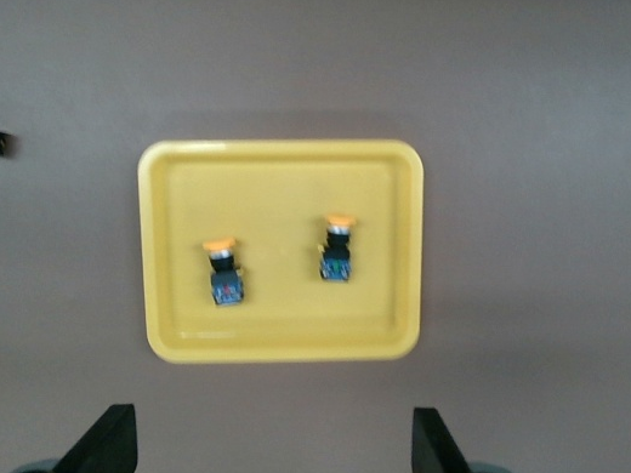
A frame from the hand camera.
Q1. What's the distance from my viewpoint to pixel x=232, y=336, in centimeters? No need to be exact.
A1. approx. 59 centimeters

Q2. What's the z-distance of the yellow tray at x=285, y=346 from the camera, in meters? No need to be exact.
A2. approx. 0.58 meters

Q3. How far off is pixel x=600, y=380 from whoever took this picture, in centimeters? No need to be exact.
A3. approx. 61 centimeters

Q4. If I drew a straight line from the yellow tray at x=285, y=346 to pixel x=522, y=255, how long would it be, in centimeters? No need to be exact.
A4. approx. 32 centimeters

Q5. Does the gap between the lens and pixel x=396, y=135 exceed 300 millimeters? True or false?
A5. true

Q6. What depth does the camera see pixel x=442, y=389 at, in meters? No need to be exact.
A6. approx. 0.61 meters

